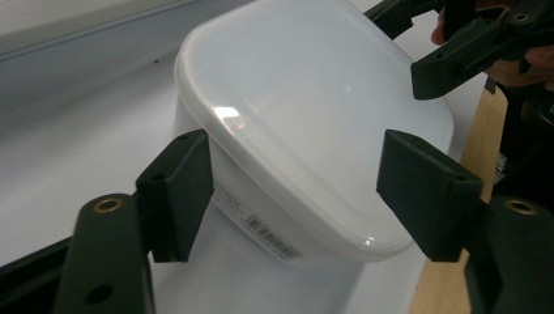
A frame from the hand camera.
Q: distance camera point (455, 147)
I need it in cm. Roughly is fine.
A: ~26 cm
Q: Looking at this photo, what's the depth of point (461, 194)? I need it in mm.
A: ~66 mm
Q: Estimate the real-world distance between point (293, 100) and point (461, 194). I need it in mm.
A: ~64 mm
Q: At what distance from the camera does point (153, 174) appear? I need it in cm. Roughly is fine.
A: ~7 cm
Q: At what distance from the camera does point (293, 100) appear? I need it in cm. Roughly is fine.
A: ~11 cm
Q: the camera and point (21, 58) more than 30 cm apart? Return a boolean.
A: false
